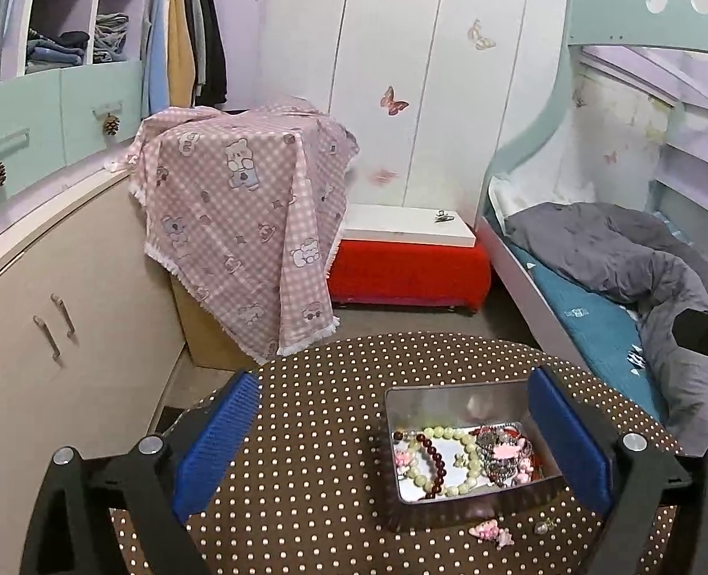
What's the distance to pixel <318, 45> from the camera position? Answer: 1239 mm from the camera.
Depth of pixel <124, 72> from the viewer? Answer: 696 mm or so.
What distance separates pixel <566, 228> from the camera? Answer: 1234 mm from the camera.
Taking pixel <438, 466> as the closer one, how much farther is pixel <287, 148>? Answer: Pixel <287, 148> sits 552 mm further back.
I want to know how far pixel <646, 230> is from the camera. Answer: It's about 1156 mm away.
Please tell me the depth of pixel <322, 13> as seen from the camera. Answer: Close to 1155 mm.
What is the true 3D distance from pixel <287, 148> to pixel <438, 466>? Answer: Roughly 765 mm in a straight line.
